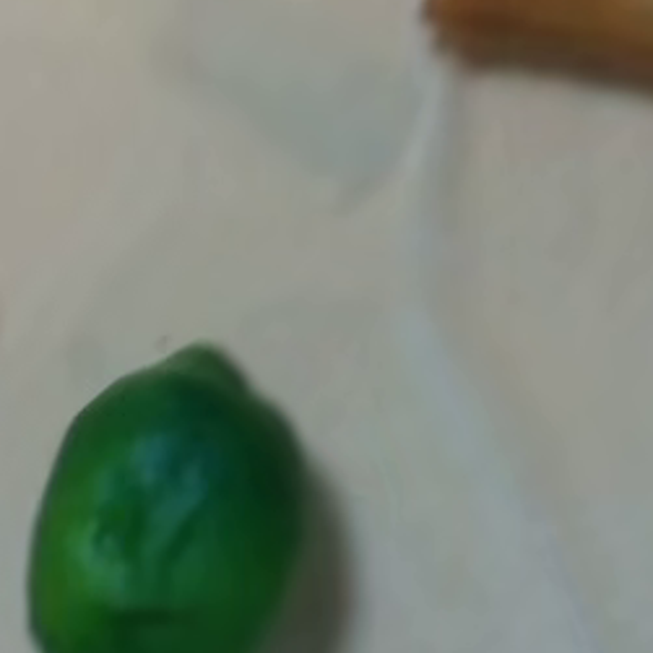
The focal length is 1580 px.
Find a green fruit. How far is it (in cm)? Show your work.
Location: (170, 529)
Endpoints: (46, 496), (288, 584)
Apparent size = sqrt((288 - 46)**2 + (584 - 496)**2) = 258 px
Actual size ~ 5.7 cm
Distance = focal length * actual size / apparent size = 1580 * 5.7 / 258 = 34.9 cm
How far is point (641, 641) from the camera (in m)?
0.404
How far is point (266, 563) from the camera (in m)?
0.349
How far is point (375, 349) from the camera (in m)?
0.396
